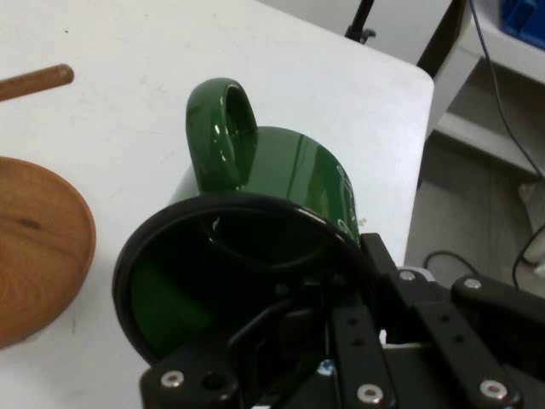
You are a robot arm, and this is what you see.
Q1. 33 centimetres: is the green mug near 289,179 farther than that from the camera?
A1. No

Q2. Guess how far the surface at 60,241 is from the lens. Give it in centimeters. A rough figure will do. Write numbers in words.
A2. Thirty-five centimetres

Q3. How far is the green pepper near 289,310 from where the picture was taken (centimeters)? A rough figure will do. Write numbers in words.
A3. Not in view

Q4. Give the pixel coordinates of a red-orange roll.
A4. Not in the image

